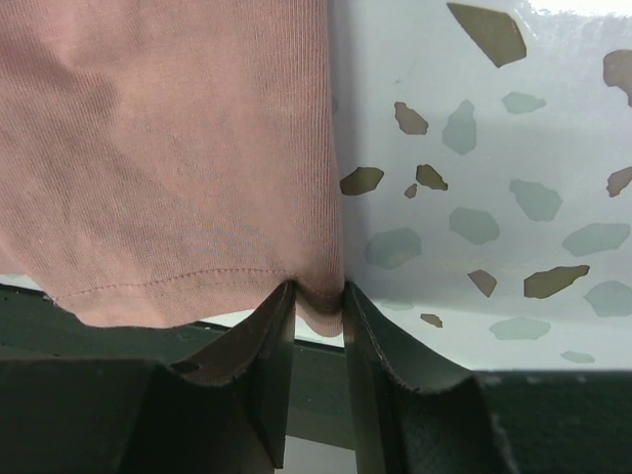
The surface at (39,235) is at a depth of 123 millimetres.
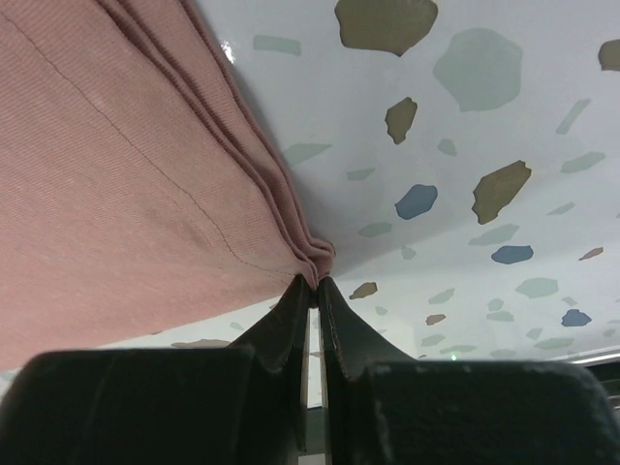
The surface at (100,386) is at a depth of 32 millimetres.
